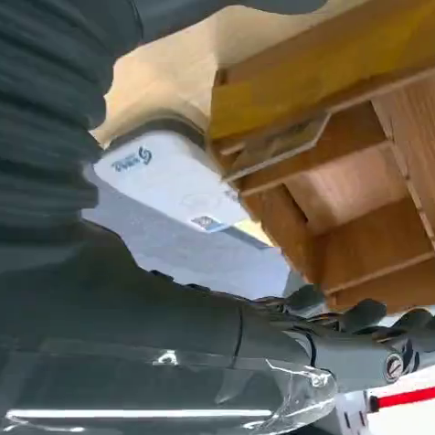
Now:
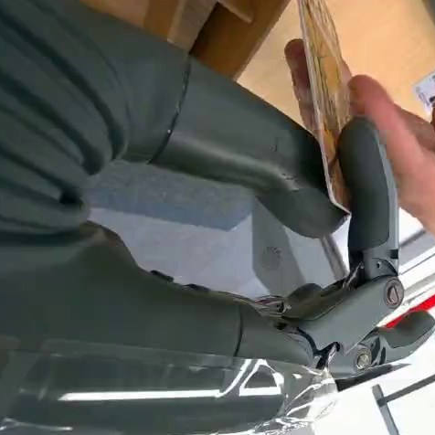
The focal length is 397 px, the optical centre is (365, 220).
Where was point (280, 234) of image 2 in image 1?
hidden
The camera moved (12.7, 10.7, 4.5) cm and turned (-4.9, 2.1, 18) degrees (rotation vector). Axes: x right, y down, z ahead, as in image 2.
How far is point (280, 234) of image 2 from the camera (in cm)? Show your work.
Match in image 1: hidden, so can't triangulate
Estimated depth ≈ 138.2 cm
